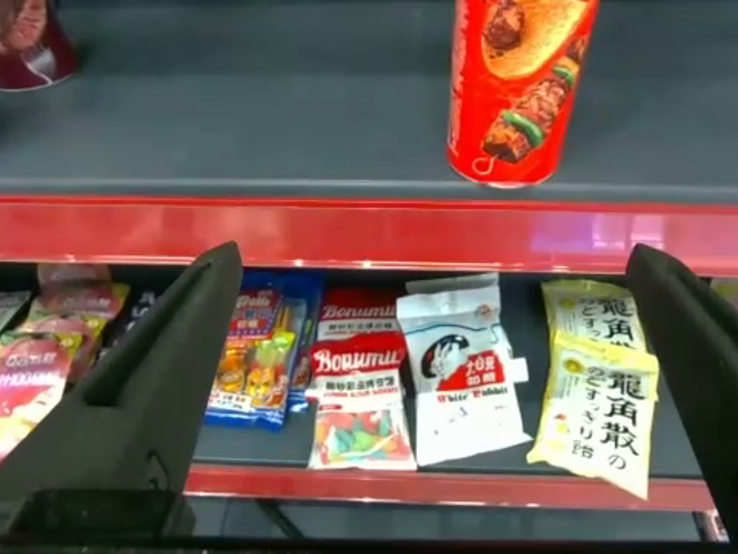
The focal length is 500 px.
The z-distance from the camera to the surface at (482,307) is 67.9 cm.
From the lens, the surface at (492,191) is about 28.0 cm away.
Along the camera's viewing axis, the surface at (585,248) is 28.1 cm out.
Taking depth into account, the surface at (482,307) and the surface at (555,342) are 11.0 cm apart.
